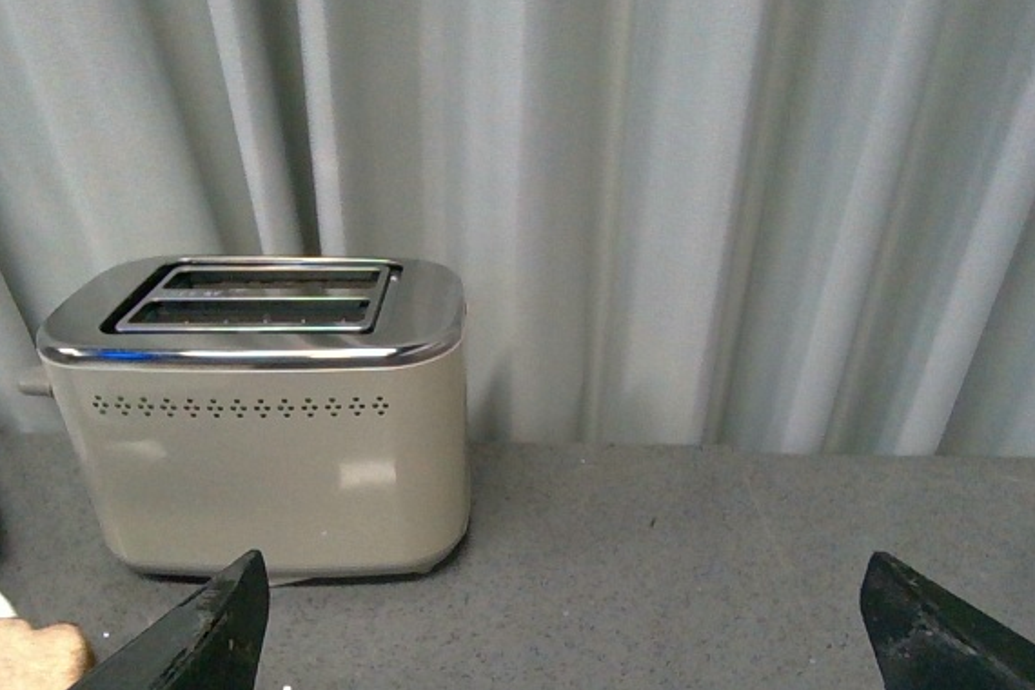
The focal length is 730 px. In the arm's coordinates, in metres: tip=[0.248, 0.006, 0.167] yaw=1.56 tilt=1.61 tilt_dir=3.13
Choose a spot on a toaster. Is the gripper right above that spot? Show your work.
Toaster: pixel (269, 404)
Going straight down, the gripper lands: below the picture
Offset right in the picture ≈ -0.135 m
Offset up in the picture ≈ 0.282 m
Picture right, in the arm's axes = (cos(yaw), sin(yaw)) = (cos(1.56), sin(1.56)) = (0.011, 1.000)
Picture up, in the arm's axes = (-sin(yaw), cos(yaw)) = (-1.000, 0.011)
Move = offset right · picture right + offset up · picture up = -0.135 · (0.011, 1.000) + 0.282 · (-1.000, 0.011) = (-0.283, -0.132) m
Goal = tip + move = (0.248, 0.006) + (-0.283, -0.132) = (-0.035, -0.126) m
Length of the move = √((-0.283)² + (-0.132)²) = 0.312 m
Lined up (within 0.02 m)? 0.312 ≥ 0.02, so no
